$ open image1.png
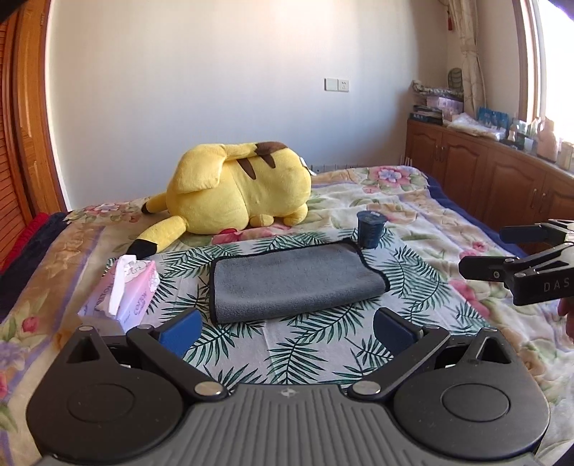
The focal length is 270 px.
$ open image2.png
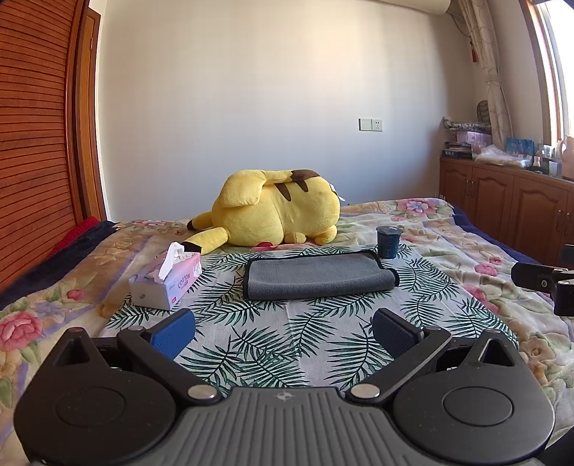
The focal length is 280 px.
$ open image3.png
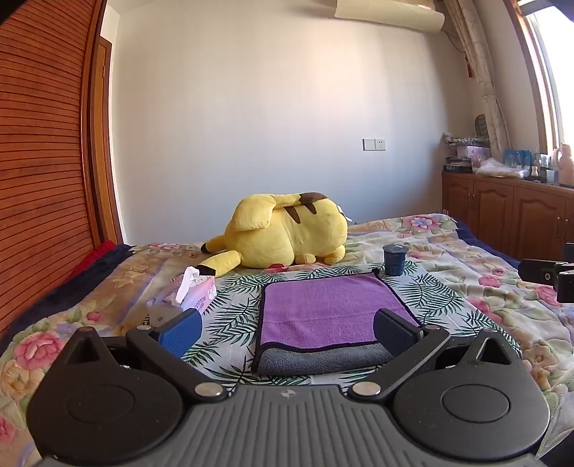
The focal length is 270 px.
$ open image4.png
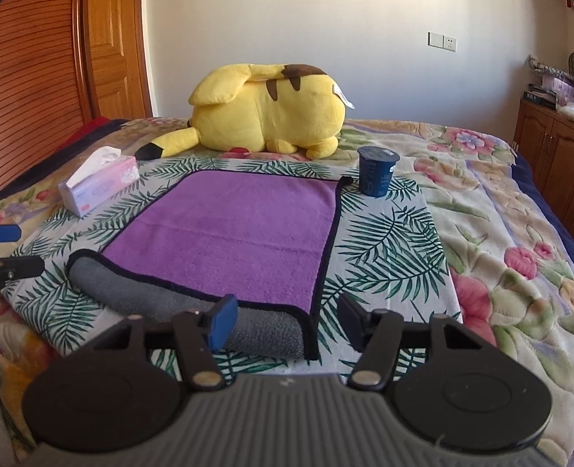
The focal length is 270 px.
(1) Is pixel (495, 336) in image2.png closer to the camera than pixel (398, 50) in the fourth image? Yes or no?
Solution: yes
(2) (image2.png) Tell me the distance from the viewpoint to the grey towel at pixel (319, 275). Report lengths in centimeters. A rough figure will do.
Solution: 53
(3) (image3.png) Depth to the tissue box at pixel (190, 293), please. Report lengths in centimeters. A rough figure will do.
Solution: 48
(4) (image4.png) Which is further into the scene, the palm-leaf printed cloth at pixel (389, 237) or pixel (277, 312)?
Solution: palm-leaf printed cloth at pixel (389, 237)
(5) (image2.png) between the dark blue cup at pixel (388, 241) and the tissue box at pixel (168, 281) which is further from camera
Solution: dark blue cup
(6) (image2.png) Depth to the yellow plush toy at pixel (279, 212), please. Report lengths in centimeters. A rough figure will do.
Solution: 77
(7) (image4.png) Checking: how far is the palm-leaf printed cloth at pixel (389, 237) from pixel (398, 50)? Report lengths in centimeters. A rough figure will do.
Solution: 136
